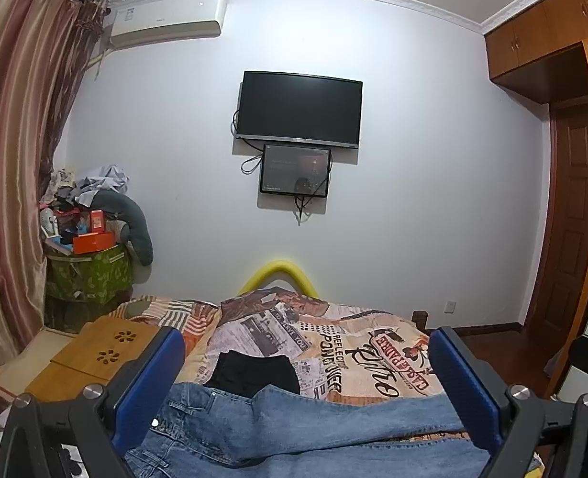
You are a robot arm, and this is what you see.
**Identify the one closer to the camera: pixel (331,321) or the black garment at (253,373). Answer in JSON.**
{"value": "black garment at (253,373)"}

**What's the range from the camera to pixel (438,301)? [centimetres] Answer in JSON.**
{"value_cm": 192.6}

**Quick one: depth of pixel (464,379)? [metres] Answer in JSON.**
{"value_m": 0.079}

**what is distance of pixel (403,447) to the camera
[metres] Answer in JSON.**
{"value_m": 0.419}

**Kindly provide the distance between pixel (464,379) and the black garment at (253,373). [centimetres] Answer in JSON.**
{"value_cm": 72.5}

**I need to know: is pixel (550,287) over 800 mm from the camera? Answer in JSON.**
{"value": true}

